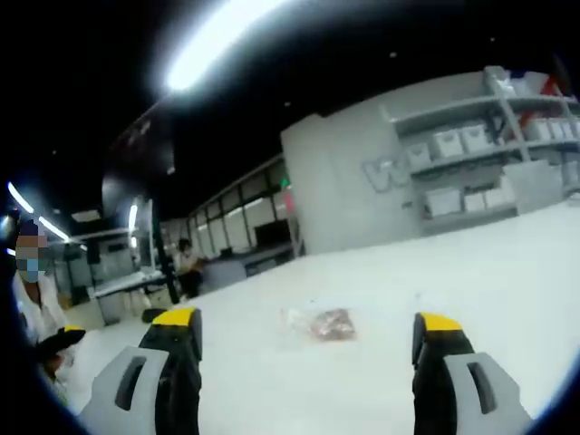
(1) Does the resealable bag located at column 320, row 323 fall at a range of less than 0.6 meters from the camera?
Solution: yes
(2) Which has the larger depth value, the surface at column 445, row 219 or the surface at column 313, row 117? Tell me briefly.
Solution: The surface at column 313, row 117 is more distant.
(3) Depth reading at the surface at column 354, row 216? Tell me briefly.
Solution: I'd estimate 3.0 meters.
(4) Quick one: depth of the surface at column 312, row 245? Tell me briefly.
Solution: The camera is 3.3 meters from the surface at column 312, row 245.
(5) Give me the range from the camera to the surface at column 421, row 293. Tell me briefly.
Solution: 0.3 meters, roughly.
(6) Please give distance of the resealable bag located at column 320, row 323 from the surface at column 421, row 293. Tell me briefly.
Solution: The distance is about 0.2 meters.
